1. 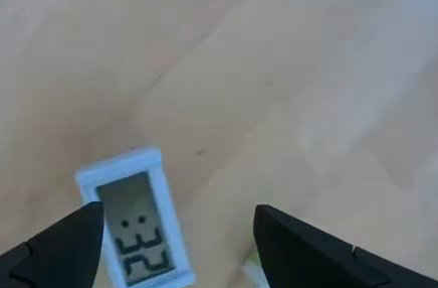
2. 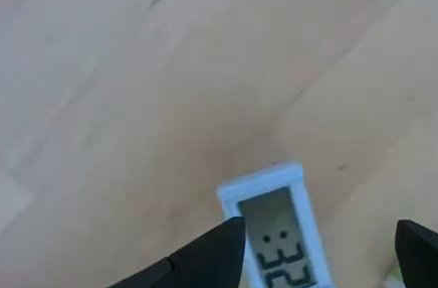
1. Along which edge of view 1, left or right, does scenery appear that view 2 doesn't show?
right
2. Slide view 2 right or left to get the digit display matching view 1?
left
